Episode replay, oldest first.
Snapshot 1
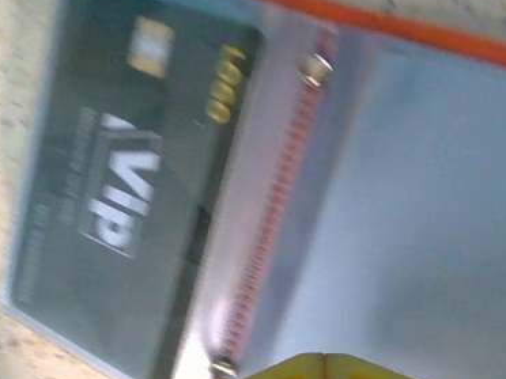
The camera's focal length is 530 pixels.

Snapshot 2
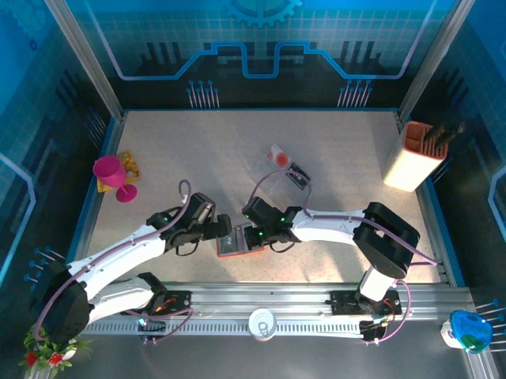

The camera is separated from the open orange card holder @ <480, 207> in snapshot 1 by nine centimetres.
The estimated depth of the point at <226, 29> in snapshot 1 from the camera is eleven centimetres.
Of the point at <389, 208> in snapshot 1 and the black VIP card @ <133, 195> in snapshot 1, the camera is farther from the black VIP card @ <133, 195> in snapshot 1.
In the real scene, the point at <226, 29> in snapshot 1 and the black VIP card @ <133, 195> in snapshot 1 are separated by four centimetres, point to point.
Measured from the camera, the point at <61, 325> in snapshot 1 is fourteen centimetres away.
